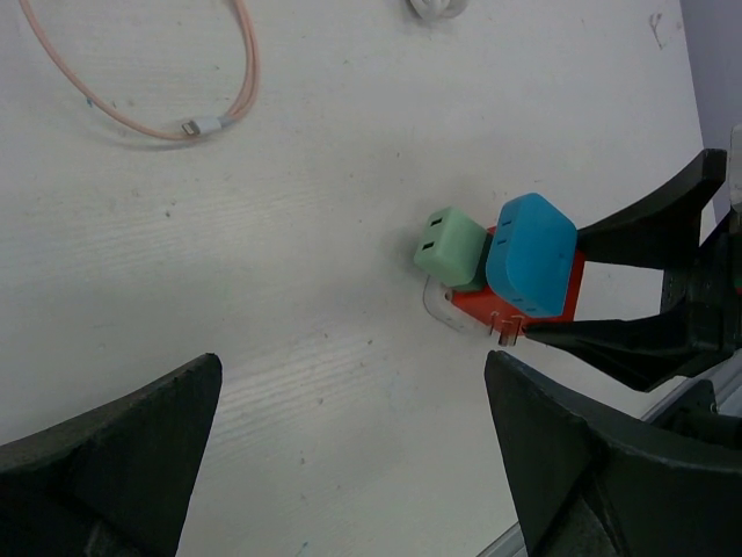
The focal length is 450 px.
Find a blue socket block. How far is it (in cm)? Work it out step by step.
Position in the image: (535, 243)
Edge pixels: (520, 308), (542, 197)
Apparent span = sqrt((542 - 520)**2 + (308 - 197)**2) = 113 px
Real span ~ 6.7 cm
Depth = focal length * real span / apparent span = 450 * 6.7 / 113 = 26.7 cm
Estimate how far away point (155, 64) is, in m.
0.236
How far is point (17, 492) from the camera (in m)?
0.063
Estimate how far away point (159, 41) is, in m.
0.237
